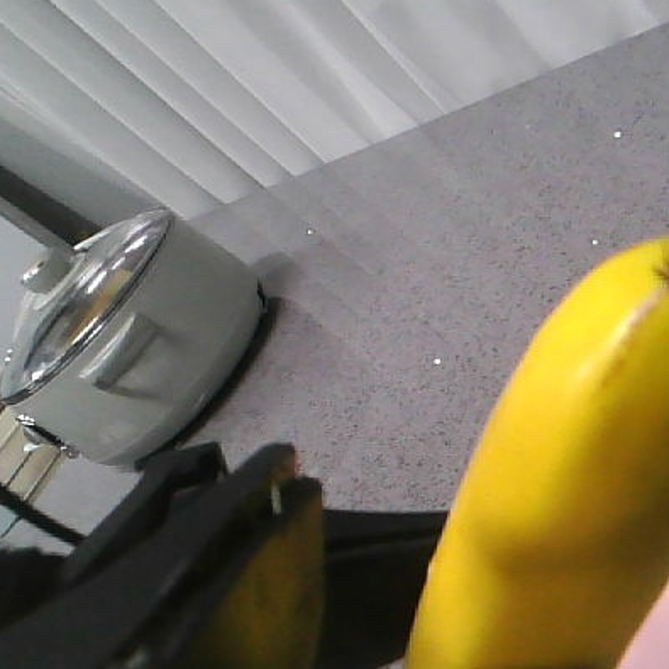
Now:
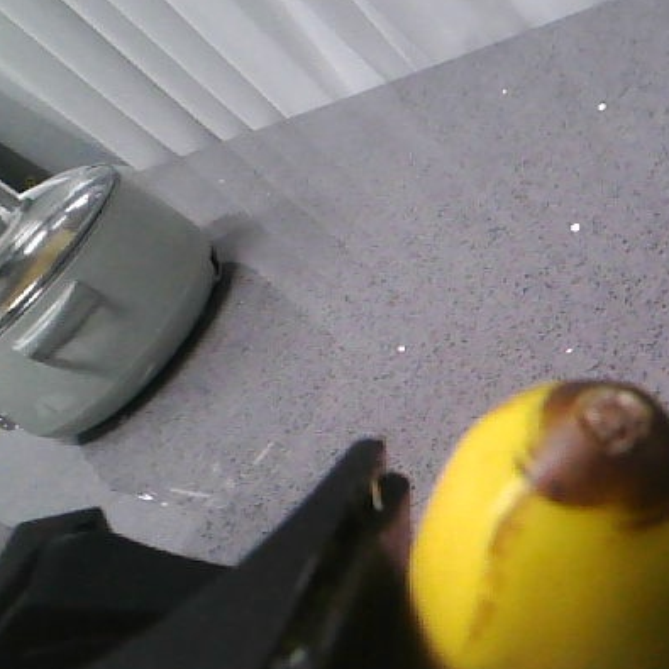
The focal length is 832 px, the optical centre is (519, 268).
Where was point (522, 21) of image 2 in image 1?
[544, 63]
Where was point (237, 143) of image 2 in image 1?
[280, 188]
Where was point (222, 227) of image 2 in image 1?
[267, 265]
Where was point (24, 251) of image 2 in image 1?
[86, 290]
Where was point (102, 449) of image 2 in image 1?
hidden
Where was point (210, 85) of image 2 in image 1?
[254, 136]
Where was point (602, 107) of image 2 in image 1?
[617, 134]
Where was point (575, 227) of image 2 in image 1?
[594, 242]
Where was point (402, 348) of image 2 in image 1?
[438, 360]
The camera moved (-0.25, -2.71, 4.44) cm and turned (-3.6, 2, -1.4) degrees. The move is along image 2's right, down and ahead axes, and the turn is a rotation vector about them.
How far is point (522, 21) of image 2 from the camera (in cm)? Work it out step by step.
Match in image 1: (544, 63)
Lens distortion: small
Without the rotation = (544, 63) rotated by (3.6, -2, 1.4) degrees = (521, 7)
Shift in y = 7 − 21 = -14 px
Pixels from centre = 7 − 268 = -261 px
Depth = (focal length × move down − pixels from centre × move ahead) / shift = (832 × (-2.71) − (-261) × 4.44) / (-14) = (-2254.72 − (-1158.84)) / (-14) = -1095.88 / (-14) = 78.3 cm
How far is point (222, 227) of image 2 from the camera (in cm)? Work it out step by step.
Match in image 1: (267, 265)
Lens distortion: small
Without the rotation = (267, 265) rotated by (3.6, -2, 1.4) degrees = (235, 206)
Shift in y = 206 − 227 = -21 px
Pixels from centre = 206 − 268 = -62 px
Depth = (focal length × move down − pixels from centre × move ahead) / shift = (832 × (-2.71) − (-62) × 4.44) / (-21) = (-2254.72 − (-275.28)) / (-21) = -1979.44 / (-21) = 94.3 cm
